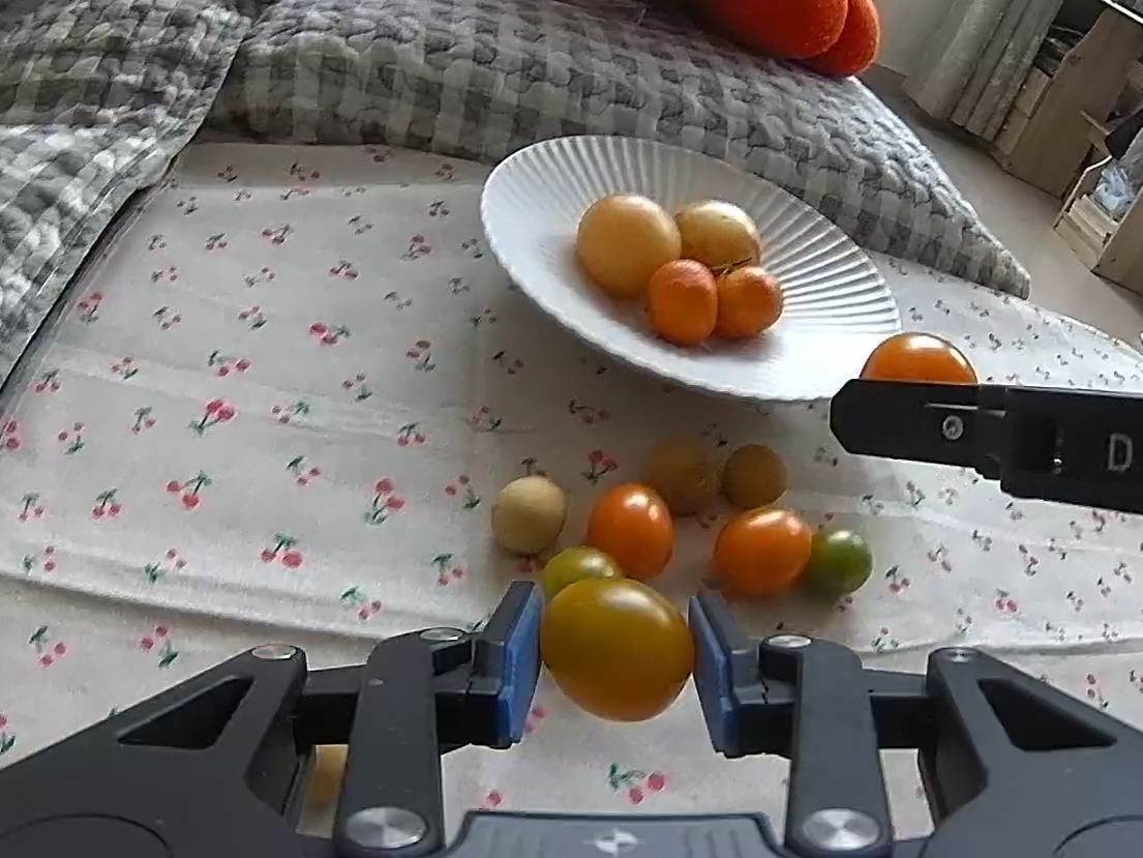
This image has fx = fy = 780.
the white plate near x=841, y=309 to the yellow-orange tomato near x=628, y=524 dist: 19 centimeters
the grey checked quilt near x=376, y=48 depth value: 40 centimeters
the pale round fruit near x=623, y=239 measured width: 5 centimeters
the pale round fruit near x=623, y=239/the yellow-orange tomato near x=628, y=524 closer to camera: The yellow-orange tomato
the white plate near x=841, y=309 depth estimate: 38 centimeters
